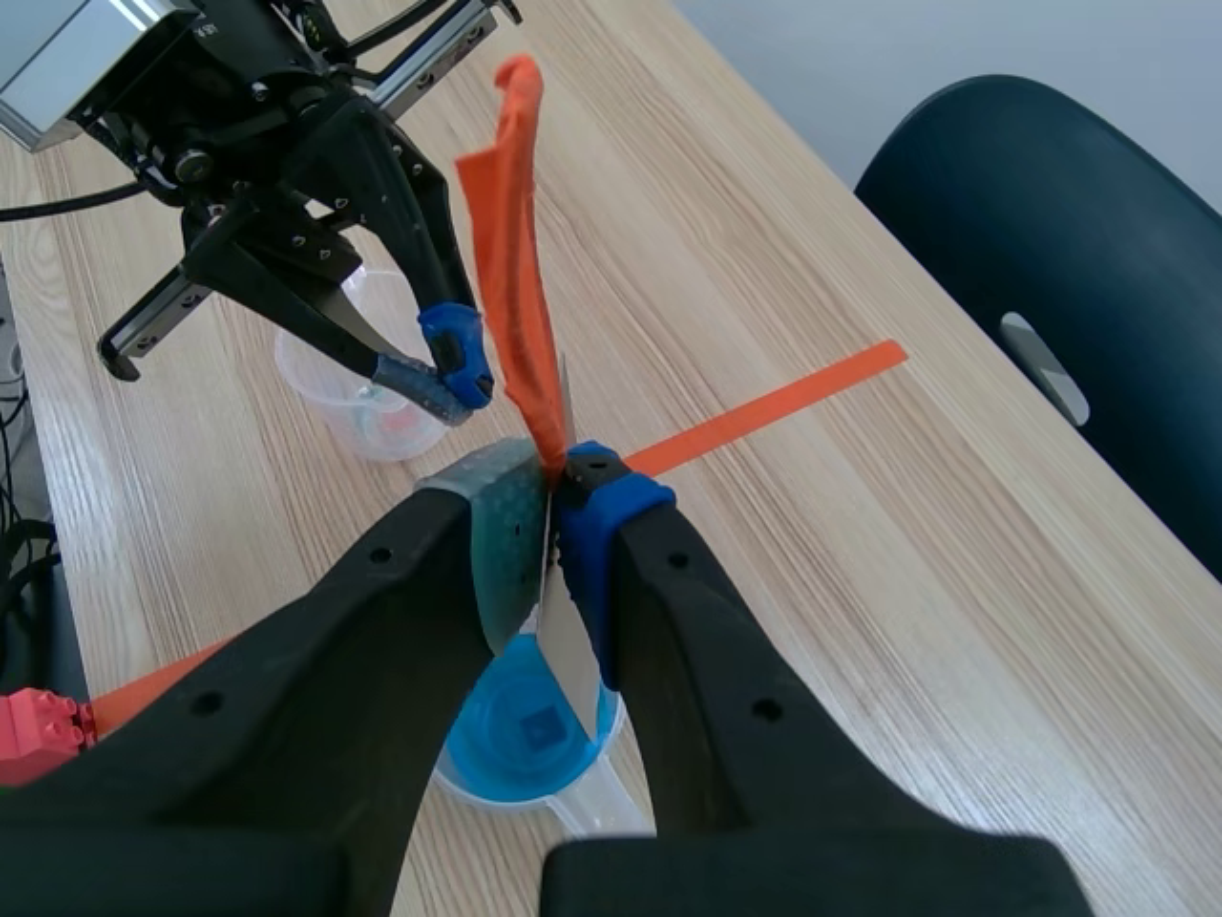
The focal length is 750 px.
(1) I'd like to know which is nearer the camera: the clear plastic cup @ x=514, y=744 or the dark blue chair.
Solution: the clear plastic cup
